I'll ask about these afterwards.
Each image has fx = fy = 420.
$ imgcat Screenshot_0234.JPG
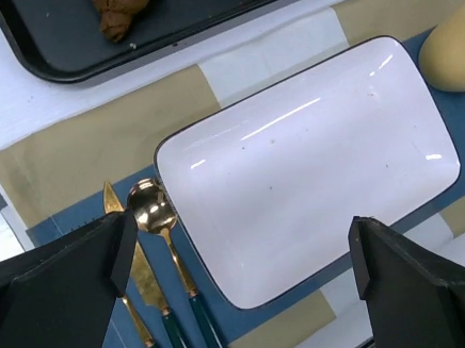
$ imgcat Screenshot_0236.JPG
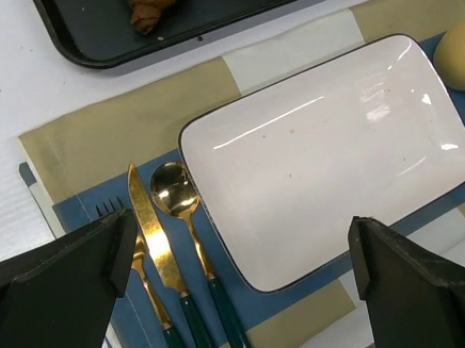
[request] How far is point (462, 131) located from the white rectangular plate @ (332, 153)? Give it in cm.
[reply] About 12.7 cm.
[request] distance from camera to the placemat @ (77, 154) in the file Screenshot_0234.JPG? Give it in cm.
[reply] Around 33.5 cm.
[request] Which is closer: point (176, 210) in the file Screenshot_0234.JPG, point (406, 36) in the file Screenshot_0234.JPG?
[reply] That's point (176, 210) in the file Screenshot_0234.JPG.
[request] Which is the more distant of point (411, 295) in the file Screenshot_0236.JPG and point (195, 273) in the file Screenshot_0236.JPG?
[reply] That would be point (195, 273) in the file Screenshot_0236.JPG.
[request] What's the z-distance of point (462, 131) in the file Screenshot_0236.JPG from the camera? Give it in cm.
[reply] 37.8 cm or so.
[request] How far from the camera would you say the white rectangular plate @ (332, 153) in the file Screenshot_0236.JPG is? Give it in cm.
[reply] Around 37.2 cm.
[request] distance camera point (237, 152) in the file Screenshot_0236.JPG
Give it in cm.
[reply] Around 35.7 cm.
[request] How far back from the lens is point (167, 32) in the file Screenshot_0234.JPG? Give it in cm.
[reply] Roughly 36.2 cm.
